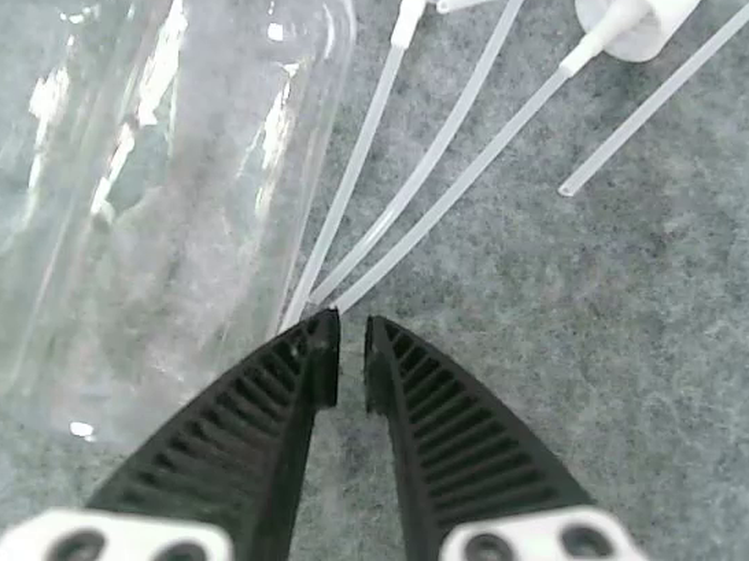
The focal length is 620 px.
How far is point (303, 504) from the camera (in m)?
0.13
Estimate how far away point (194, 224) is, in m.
0.14
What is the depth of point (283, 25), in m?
0.14
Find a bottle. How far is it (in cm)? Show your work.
Pixel: (202, 155)
Opposite edges: (87, 139), (311, 200)
Size in the image = sqrt((311 - 87)**2 + (200 - 139)**2) = 232 px
True size ~ 5.0 cm
Distance = focal length * true size / size in the image = 620 * 5.0 / 232 = 13.4 cm
